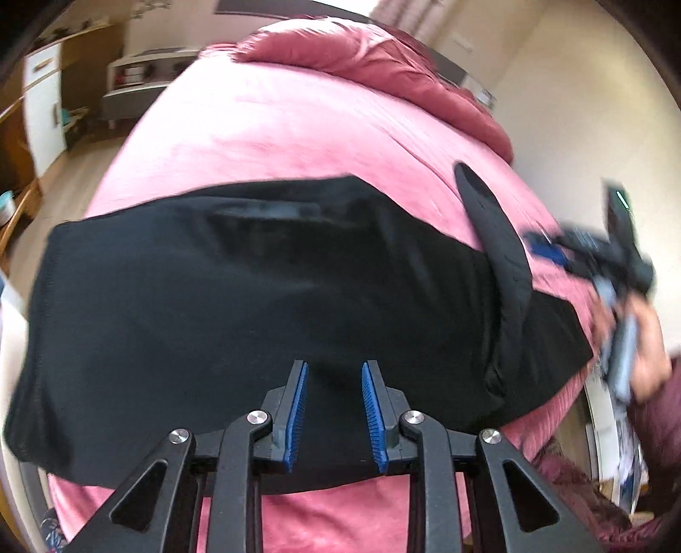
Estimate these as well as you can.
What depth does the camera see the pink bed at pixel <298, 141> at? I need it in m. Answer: 0.341
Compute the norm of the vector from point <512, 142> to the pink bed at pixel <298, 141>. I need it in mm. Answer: 2206
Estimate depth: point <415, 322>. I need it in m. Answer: 0.227
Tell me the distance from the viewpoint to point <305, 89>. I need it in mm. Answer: 532
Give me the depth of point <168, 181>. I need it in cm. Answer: 22.8
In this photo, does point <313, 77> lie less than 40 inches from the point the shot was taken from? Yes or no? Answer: Yes.
